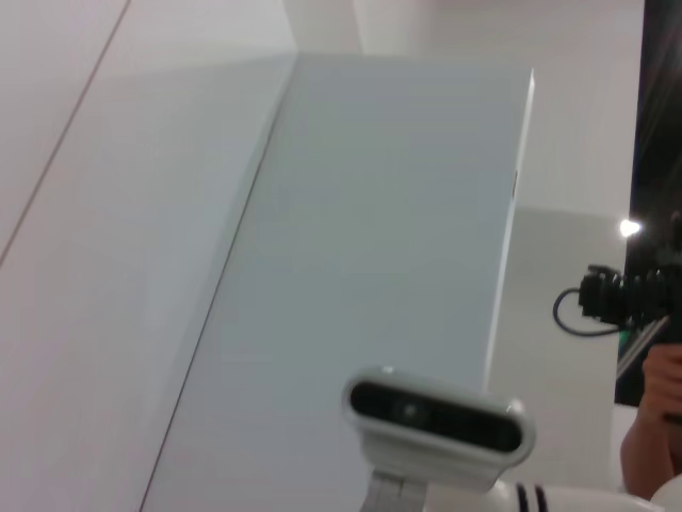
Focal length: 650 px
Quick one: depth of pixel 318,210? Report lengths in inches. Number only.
36.5
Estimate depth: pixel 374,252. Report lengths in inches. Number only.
34.9
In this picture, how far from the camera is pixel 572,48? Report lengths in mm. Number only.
2300
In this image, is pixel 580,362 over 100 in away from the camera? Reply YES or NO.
NO
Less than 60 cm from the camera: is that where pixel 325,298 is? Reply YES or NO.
NO
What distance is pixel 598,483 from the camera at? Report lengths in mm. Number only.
1616
